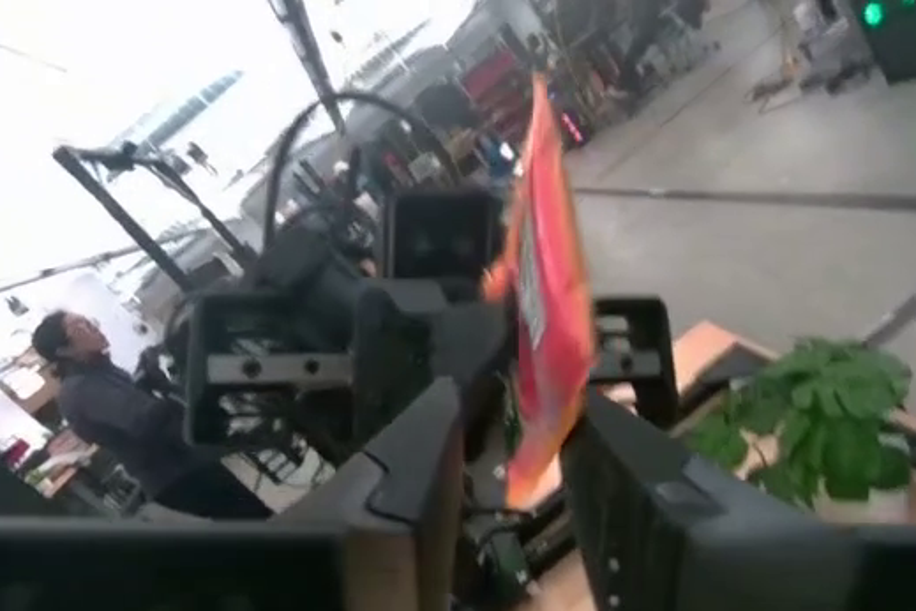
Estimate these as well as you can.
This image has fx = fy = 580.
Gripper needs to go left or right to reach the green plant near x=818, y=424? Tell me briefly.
Right, that's it.
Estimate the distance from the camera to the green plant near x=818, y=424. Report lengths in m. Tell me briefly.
0.345 meters, roughly.
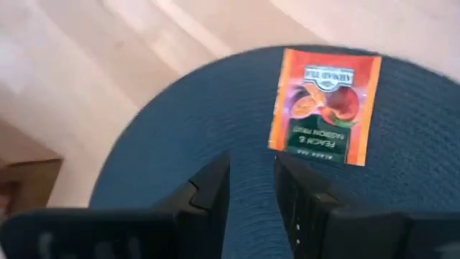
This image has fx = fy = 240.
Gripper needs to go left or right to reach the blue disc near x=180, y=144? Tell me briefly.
Left, that's it.
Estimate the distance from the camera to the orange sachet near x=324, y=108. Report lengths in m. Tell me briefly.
0.173 meters, roughly.
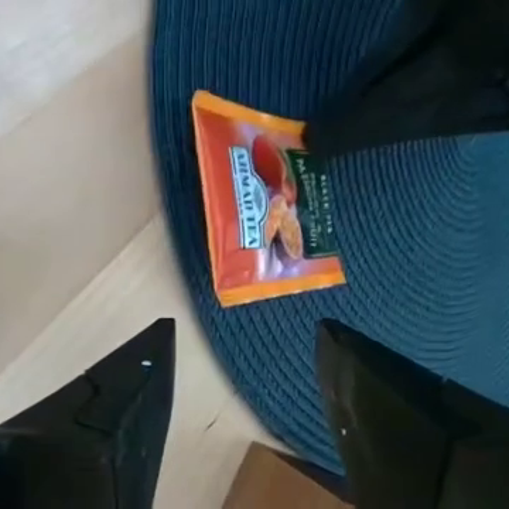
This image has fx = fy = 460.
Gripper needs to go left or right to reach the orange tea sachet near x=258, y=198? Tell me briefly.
Right, that's it.
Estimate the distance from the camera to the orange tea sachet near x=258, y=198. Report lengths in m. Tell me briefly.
0.173 meters, roughly.
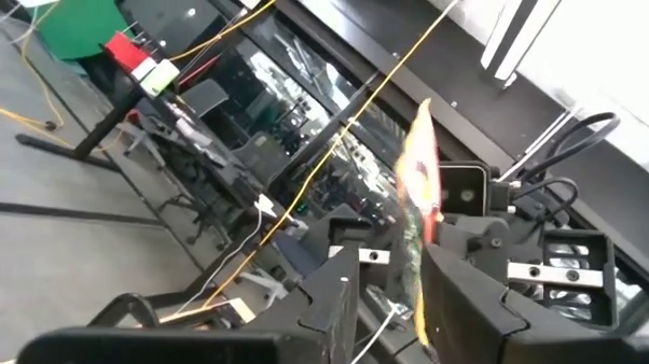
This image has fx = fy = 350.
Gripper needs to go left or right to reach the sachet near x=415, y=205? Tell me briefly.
Right, that's it.
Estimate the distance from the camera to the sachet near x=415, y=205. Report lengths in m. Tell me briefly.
0.121 meters, roughly.
